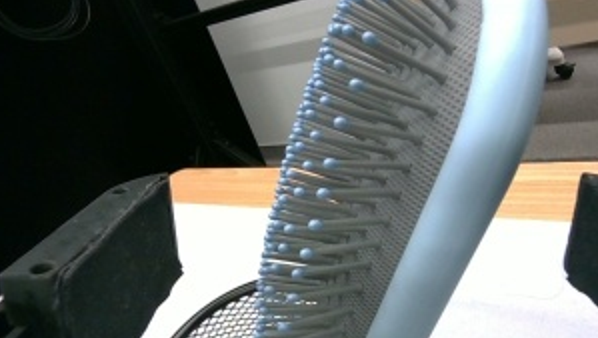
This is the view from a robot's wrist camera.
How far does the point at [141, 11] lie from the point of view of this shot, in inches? roughly 53.5 inches
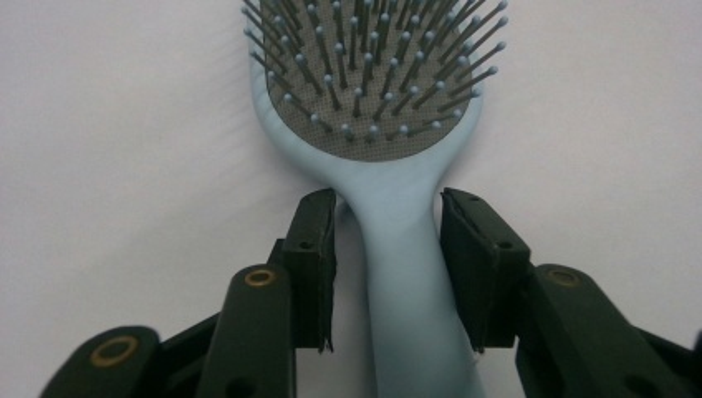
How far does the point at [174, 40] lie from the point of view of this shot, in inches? roughly 5.2 inches
